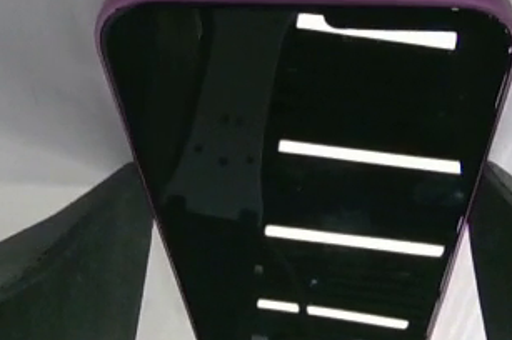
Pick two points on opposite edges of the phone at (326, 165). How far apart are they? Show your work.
Real size ≈ 6.7 cm
Opposite edges: (137, 162), (480, 168)
Size in pixels = √((480 - 137)² + (168 - 162)²) = 343 px
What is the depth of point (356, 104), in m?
0.12
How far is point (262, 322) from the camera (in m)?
0.18
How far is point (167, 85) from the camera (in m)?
0.11
